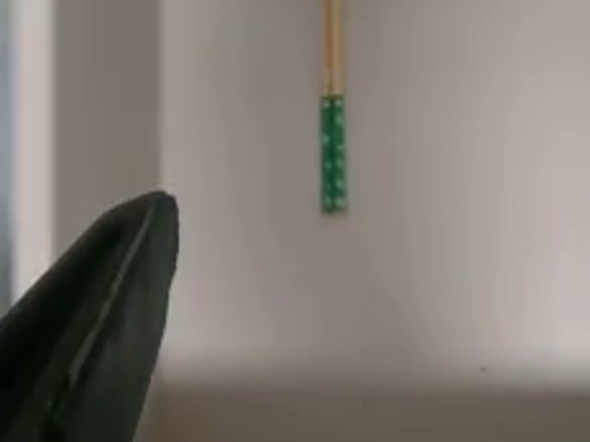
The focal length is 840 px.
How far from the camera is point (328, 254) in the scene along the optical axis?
52.9 centimetres

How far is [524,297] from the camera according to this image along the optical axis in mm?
497

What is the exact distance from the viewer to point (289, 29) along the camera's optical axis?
53.5 centimetres

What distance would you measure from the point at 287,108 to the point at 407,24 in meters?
0.09

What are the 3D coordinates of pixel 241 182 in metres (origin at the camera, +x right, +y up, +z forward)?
(-0.032, 0.024, 0.540)

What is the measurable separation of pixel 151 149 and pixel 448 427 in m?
0.25

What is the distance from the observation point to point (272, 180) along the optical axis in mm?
538

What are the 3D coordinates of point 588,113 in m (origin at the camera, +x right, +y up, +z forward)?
(0.178, 0.066, 0.489)

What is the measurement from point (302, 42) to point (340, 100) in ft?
0.15

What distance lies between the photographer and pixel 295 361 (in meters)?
0.53

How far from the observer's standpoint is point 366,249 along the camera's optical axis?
1.715 feet

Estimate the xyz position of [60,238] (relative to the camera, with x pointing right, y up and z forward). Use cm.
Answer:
(-11.3, -0.9, 43.6)

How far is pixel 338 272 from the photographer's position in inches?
20.75

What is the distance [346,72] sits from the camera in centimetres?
52.9

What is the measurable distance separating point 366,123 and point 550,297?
0.516 feet

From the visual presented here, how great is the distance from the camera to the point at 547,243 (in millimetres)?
492
